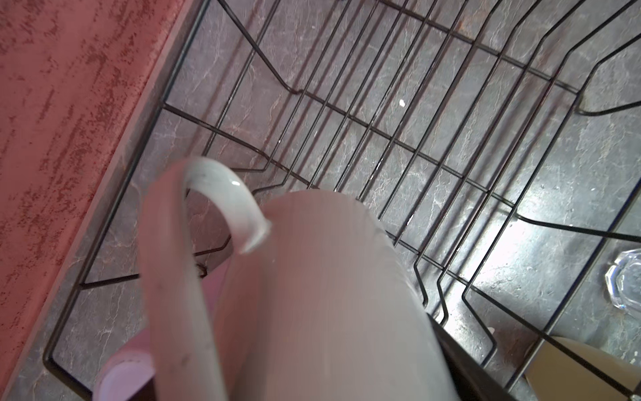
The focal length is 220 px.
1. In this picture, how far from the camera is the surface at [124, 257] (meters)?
Looks like 0.292 m.
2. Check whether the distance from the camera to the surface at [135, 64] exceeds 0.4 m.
No.
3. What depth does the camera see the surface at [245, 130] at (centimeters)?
It's 26.7 cm away.
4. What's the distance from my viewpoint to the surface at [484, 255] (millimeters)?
That's 233 mm.
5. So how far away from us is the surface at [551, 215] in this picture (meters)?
Depth: 0.224 m.
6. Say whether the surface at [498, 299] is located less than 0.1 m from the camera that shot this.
No.
